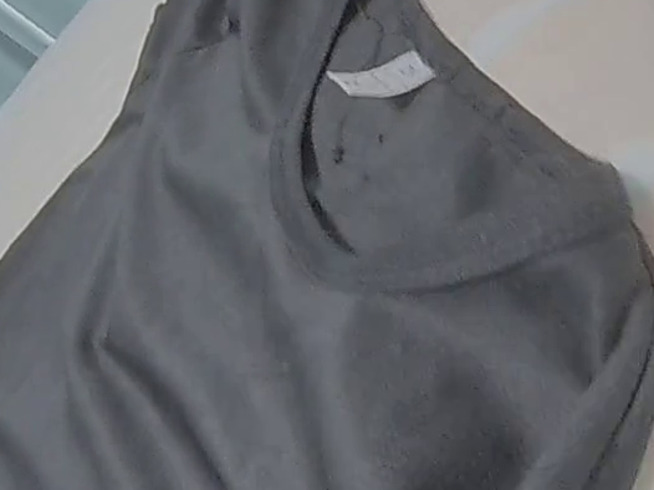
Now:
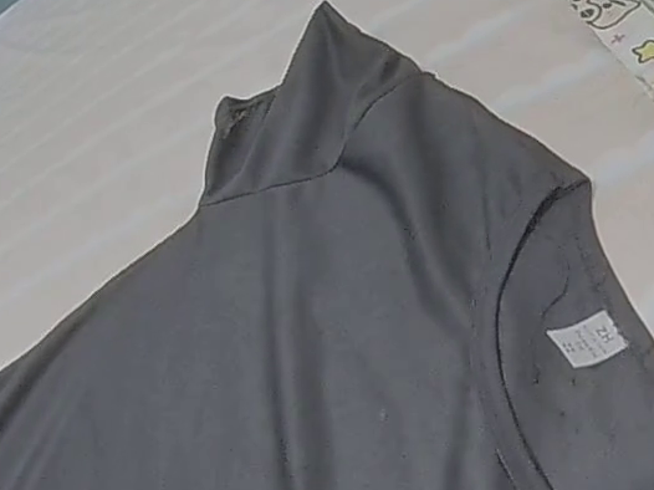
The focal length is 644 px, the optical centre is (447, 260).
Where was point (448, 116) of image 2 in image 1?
out of view
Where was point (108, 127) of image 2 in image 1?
[52, 137]
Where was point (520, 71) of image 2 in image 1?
out of view
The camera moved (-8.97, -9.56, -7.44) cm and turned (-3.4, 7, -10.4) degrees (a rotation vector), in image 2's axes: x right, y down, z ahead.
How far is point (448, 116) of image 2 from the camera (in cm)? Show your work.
Same point in image 1: out of view, so can't triangulate
Depth by eye ~ 36.0 cm
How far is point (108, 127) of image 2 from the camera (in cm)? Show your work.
Same point in image 1: (52, 137)
Lens distortion: too large to triangulate
Depth by eye ~ 57.8 cm
